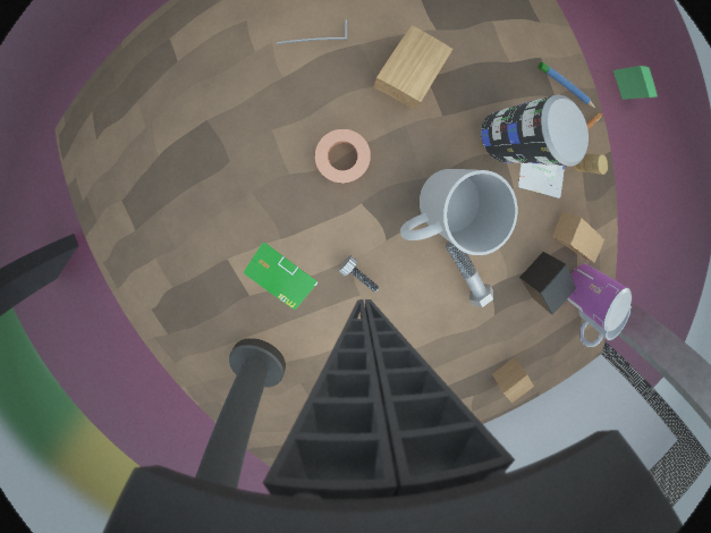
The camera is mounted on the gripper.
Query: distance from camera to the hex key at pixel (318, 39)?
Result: 21.6cm
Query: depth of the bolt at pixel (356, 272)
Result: 30.7cm
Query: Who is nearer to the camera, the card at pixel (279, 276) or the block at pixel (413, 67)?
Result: the block
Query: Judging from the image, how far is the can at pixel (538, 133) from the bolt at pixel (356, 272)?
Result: 24.3cm
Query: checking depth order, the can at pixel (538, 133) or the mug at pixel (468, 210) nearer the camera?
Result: the can
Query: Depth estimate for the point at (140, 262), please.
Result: 30.9cm
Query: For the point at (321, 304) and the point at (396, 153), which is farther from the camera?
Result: the point at (321, 304)
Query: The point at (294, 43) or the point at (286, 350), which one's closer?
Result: the point at (294, 43)
